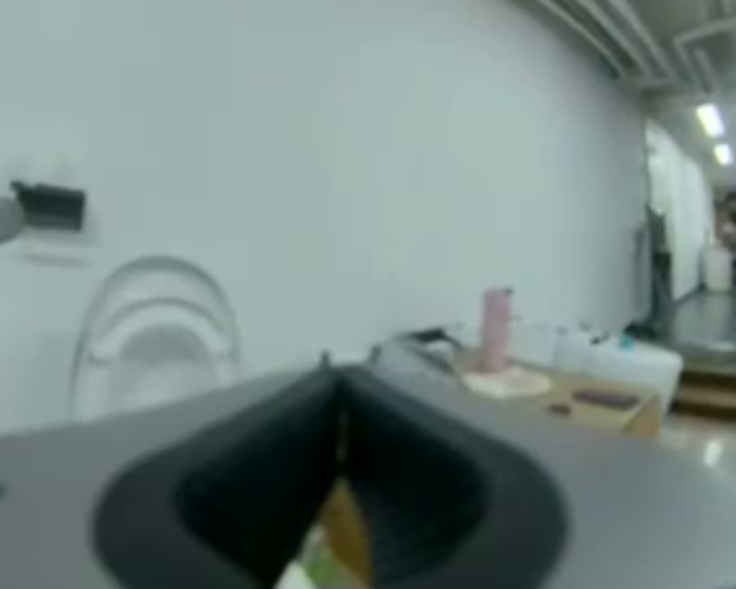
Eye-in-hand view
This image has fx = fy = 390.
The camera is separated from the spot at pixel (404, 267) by 1.4 meters.
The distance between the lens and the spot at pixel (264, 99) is 1.0 meters.
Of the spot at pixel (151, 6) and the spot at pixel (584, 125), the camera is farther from the spot at pixel (584, 125).
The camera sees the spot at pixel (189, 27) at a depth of 0.8 meters.
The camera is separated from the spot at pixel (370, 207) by 1.3 meters.
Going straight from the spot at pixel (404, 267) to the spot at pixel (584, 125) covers 2.0 meters.
